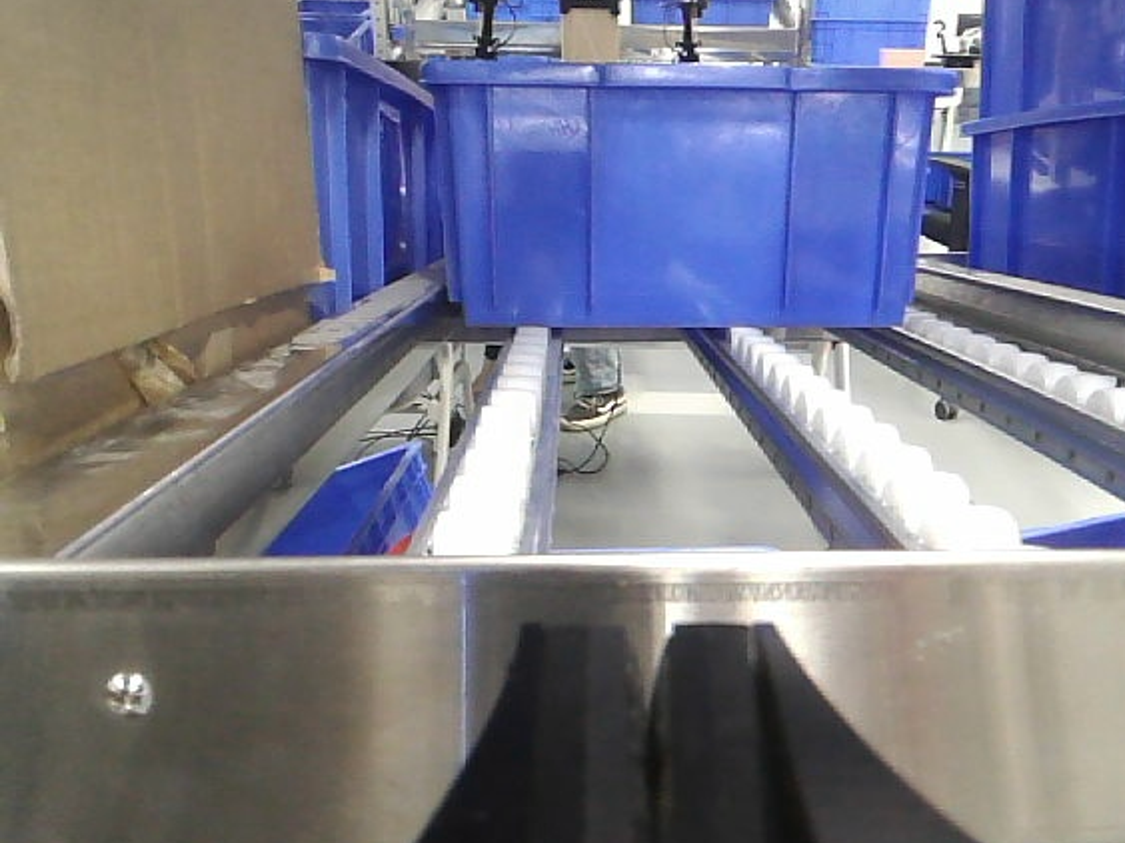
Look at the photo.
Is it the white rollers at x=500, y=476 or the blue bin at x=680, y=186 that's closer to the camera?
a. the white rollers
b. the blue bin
a
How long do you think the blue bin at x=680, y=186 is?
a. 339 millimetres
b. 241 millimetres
a
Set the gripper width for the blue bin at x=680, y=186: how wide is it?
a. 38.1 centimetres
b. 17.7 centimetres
b
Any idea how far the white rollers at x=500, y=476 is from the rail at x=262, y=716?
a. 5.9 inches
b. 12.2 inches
a
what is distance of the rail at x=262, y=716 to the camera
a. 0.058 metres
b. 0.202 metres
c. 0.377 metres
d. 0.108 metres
b
